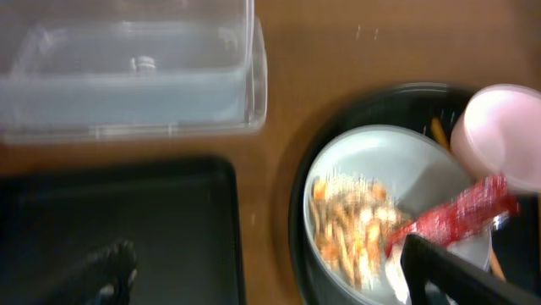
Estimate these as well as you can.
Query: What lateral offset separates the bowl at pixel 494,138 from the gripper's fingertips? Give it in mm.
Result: right by 275
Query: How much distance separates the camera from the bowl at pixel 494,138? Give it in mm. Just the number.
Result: 334
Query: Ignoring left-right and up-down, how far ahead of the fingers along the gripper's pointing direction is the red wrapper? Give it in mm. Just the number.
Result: 138
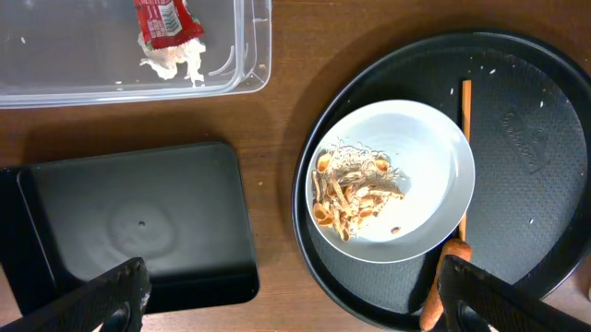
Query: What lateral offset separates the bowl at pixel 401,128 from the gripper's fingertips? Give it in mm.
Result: right by 114
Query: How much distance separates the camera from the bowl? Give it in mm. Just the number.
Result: 325
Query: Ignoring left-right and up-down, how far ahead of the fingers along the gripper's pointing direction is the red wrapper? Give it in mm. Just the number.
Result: 223
